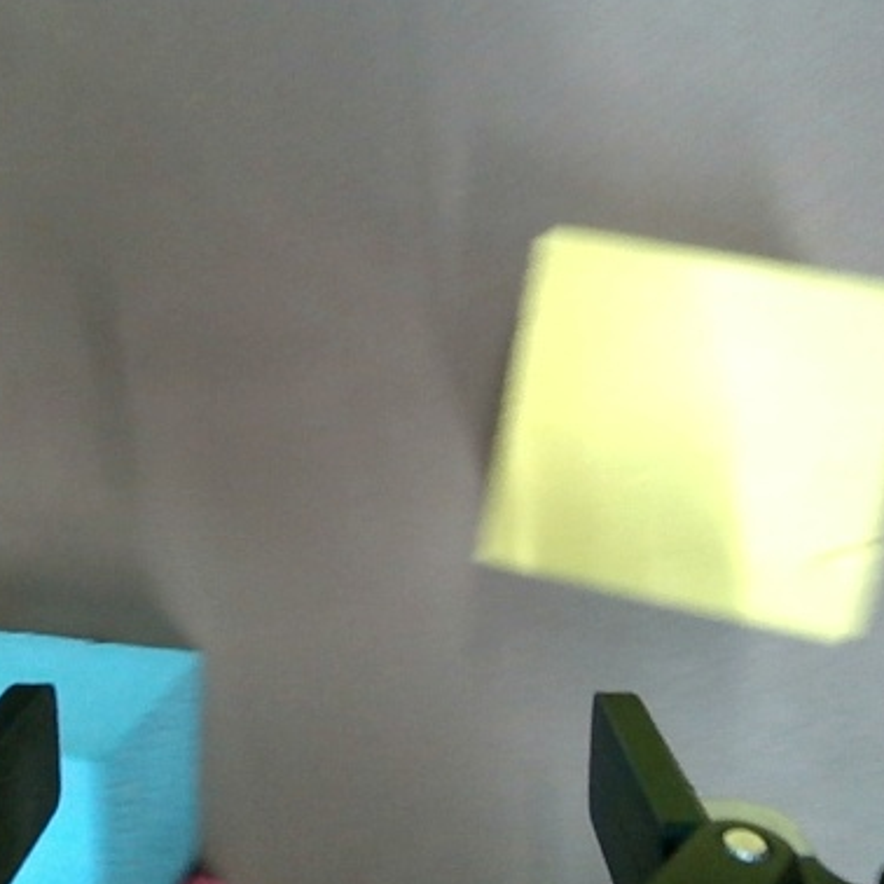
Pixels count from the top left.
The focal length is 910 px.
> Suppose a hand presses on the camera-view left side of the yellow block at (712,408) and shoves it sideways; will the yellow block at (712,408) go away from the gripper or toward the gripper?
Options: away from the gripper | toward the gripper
away from the gripper
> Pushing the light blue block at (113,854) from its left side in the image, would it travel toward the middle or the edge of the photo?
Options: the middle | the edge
the middle
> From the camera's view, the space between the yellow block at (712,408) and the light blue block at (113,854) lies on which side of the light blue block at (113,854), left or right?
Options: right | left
right
